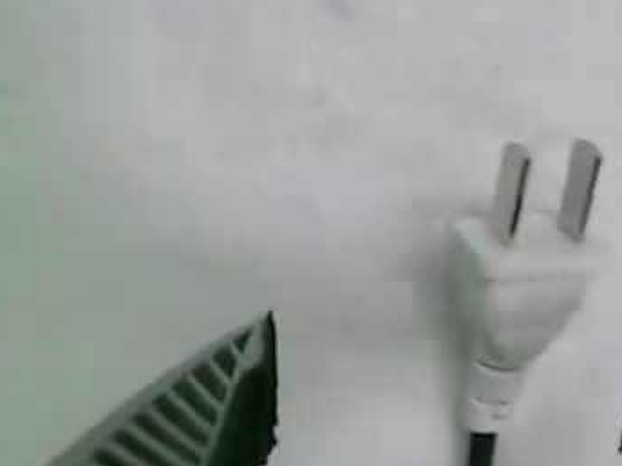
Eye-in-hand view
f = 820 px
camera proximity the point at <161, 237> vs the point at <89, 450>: The point at <89, 450>.
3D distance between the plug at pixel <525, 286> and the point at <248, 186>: 0.05 metres.
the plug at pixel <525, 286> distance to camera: 0.14 metres.
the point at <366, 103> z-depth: 0.14 metres.
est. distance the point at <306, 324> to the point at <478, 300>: 0.03 metres.
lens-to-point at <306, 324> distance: 0.16 metres.
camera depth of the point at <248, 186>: 0.15 metres.
